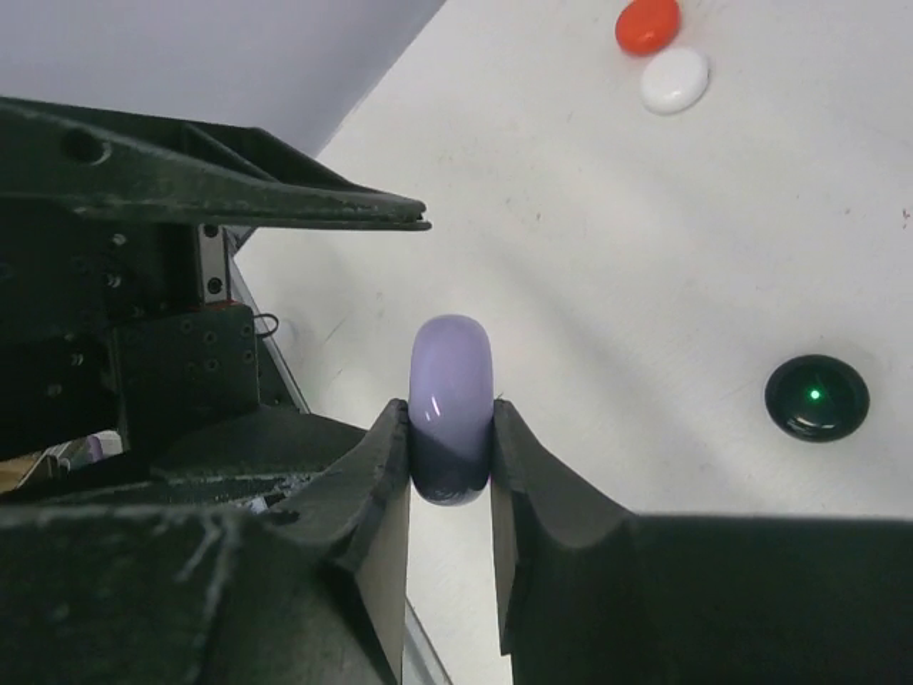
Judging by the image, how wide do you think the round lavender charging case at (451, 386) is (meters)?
0.02 meters
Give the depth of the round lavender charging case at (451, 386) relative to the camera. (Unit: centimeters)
12 centimeters
